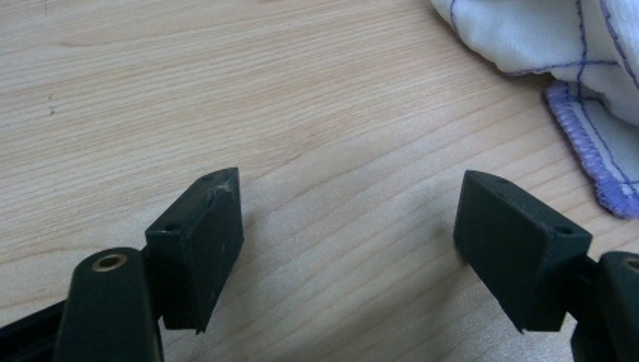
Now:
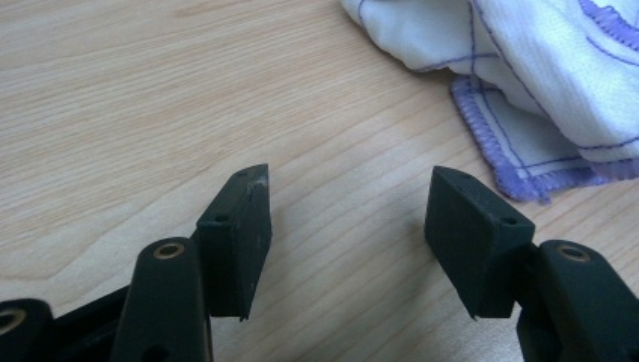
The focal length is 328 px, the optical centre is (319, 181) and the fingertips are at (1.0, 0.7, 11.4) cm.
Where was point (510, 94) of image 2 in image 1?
[619, 105]
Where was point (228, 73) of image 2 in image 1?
[313, 62]
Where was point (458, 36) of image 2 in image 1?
[567, 40]
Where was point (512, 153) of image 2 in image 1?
[615, 167]
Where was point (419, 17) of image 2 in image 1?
[520, 18]
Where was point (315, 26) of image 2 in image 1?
[400, 20]
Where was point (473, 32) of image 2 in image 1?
[585, 37]
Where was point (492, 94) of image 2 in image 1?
[590, 103]
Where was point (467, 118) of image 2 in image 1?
[565, 127]
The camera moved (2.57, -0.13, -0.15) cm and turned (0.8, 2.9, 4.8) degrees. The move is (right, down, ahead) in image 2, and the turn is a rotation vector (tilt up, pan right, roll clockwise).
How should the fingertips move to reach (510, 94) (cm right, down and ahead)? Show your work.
Same point in image 1: (619, 105)
Lens distortion: small
Without the rotation = (619, 105) rotated by (-0.8, -2.9, -4.8) degrees = (582, 90)
Parallax in x = 582 - 510 = 72 px
Pixels from centre = 582 - 319 = 263 px
Depth = (focal length * move right - pixels from centre * move ahead) / parallax = (328 * 2.57 - 263 * (-0.15)) / 72 = (842.96 - (-39.45)) / 72 = 882.41 / 72 = 12.3 cm
Right of the camera = (x - centre x) * depth / focal length = (510 - 319) * 12.3 / 328 = 7.2 cm
Down from the camera = (y - centre y) * depth / focal length = (94 - 181) * 12.3 / 328 = -3.3 cm
Offset = (right, down, depth) - fingertips = (7.2, -3.3, 12.3) - (1.0, 0.7, 11.4) = (6.2, -4.0, 0.9) cm
Between the fingers? no
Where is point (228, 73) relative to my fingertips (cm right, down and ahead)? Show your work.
Same point in image 1: (313, 62)
Lens distortion: small
Without the rotation = (313, 62) rotated by (-0.8, -2.9, -4.8) degrees = (287, 68)
Parallax in x = 287 - 228 = 59 px
Pixels from centre = 287 - 319 = -32 px
Depth = (focal length * move right - pixels from centre * move ahead) / parallax = (328 * 2.57 - (-32) * (-0.15)) / 59 = (842.96 - 4.8) / 59 = 838.16 / 59 = 14.2 cm
Right of the camera = (x - centre x) * depth / focal length = (228 - 319) * 14.2 / 328 = -3.9 cm
Down from the camera = (y - centre y) * depth / focal length = (73 - 181) * 14.2 / 328 = -4.7 cm
Offset = (right, down, depth) - fingertips = (-3.9, -4.7, 14.2) - (1.0, 0.7, 11.4) = (-4.9, -5.4, 2.8) cm
Between the fingers? no
